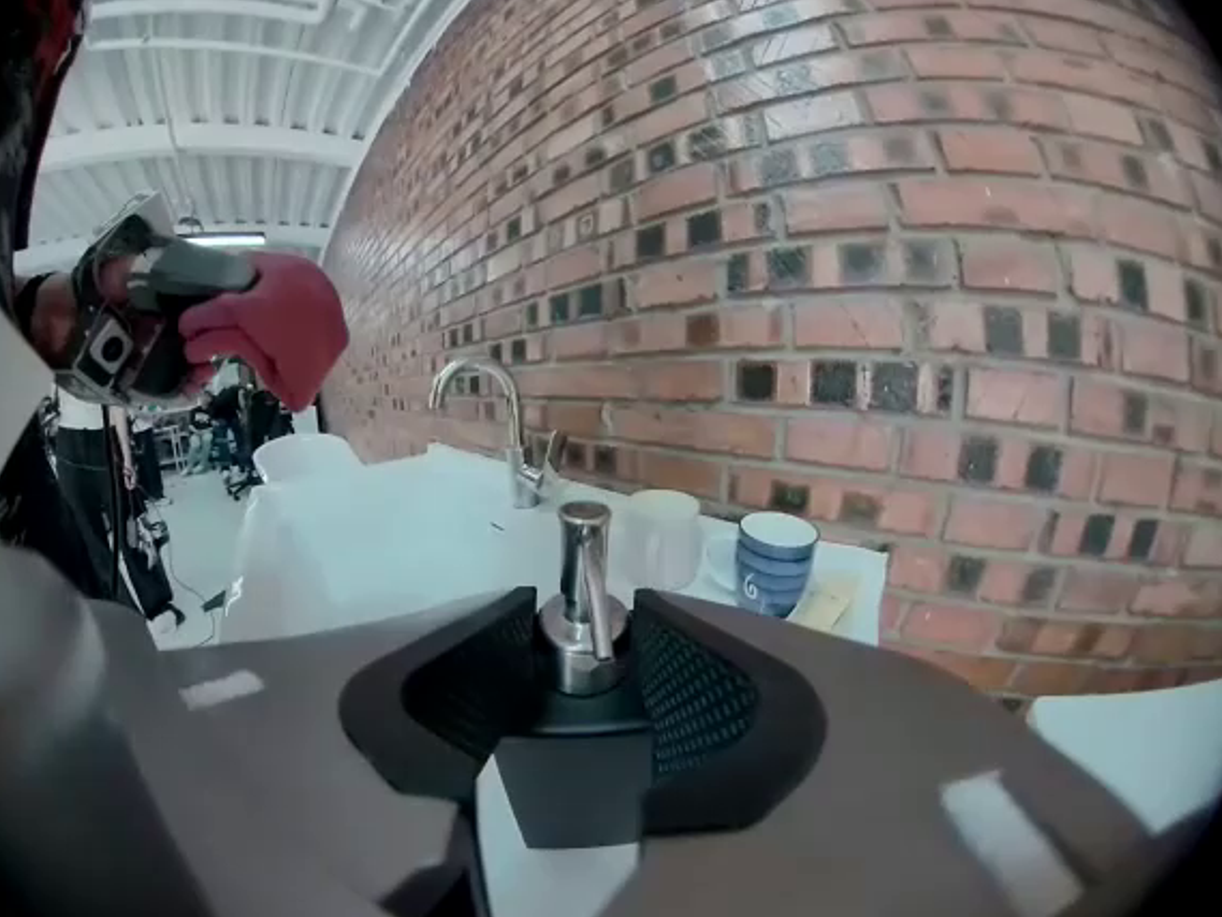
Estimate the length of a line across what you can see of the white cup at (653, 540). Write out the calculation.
Actual size ≈ 9.0 cm
Endpoints: (621, 540), (701, 540)
Size in pixels = 701 − 621 = 80 px
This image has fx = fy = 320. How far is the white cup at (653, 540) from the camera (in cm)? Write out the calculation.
Depth = focal length × actual size ÷ size in pixels = 320 × 9.0 ÷ 80 = 36.0 cm
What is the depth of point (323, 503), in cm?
58.0
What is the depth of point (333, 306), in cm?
19.1
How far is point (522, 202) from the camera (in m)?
0.552
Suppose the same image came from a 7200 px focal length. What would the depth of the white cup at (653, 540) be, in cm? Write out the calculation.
Depth = focal length × actual size ÷ size in pixels = 7200 × 9.0 ÷ 80 = 810.0 cm
